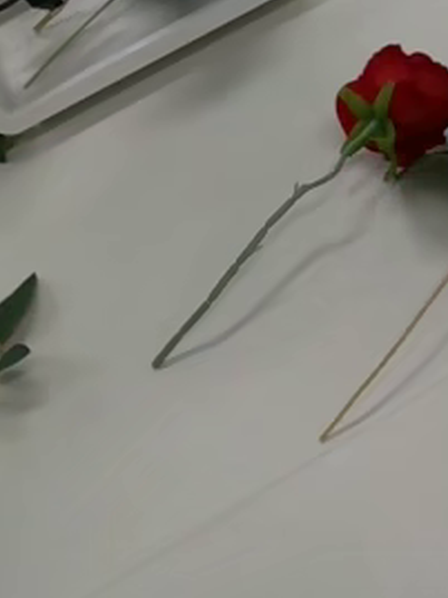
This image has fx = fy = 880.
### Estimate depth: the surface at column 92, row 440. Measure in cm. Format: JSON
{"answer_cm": 61.9}

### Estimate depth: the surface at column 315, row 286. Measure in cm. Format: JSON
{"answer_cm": 62.9}

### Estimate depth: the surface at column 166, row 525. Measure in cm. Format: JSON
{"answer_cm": 55.9}

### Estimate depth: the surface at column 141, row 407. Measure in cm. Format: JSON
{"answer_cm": 62.1}

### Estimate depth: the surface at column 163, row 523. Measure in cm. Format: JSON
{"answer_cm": 55.9}

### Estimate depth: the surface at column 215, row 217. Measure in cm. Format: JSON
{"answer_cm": 71.0}

